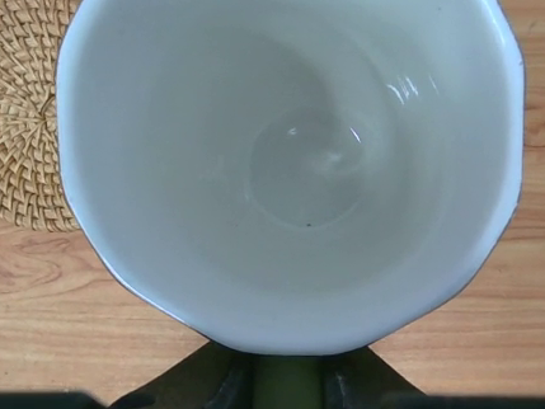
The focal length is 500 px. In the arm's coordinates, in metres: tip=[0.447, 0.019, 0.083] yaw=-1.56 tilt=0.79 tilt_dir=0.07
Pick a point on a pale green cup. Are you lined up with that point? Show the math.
Pale green cup: pixel (295, 135)
Going straight down, the gripper lands at: (294, 310)
Gap right in the image ≈ 0.003 m
Gap up in the image ≈ 0.048 m
Image right, in the arm's axes = (cos(yaw), sin(yaw)) = (cos(-1.56), sin(-1.56)) = (0.011, -1.000)
Image up, in the arm's axes = (-sin(yaw), cos(yaw)) = (1.000, 0.011)
Move = gap right × image right + gap up × image up = 0.003 × (0.011, -1.000) + 0.048 × (1.000, 0.011) = (0.048, -0.002) m
New position = tip + move = (0.447, 0.019) + (0.048, -0.002) = (0.495, 0.017) m
Length of the move = √(0.048² + (-0.002)²) = 0.048 m
Lined up (within 0.02 m)? 0.048 ≥ 0.02, so no
